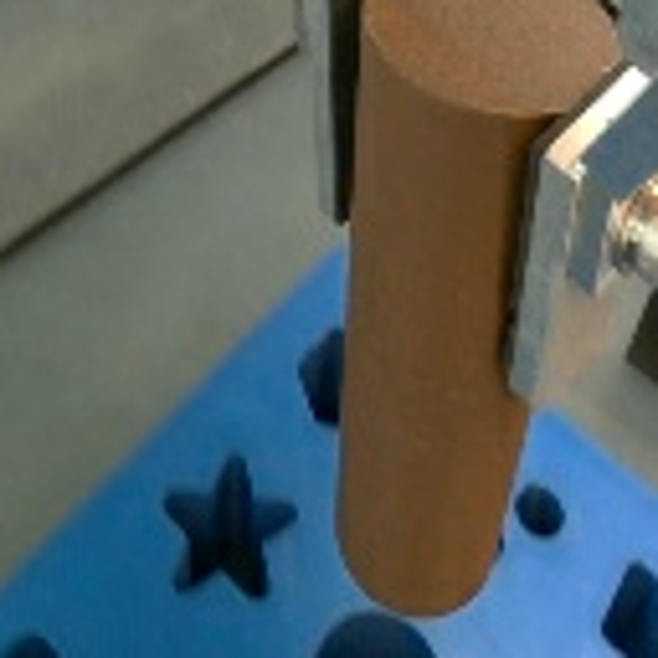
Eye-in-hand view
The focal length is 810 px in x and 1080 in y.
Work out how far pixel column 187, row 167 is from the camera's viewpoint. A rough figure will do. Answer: approximately 45 cm
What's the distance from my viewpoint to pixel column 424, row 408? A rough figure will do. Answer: approximately 15 cm
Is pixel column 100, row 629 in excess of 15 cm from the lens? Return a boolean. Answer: true
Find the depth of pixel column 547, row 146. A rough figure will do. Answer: approximately 12 cm
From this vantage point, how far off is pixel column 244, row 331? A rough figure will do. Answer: approximately 39 cm
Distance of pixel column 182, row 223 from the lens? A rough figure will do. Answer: approximately 43 cm
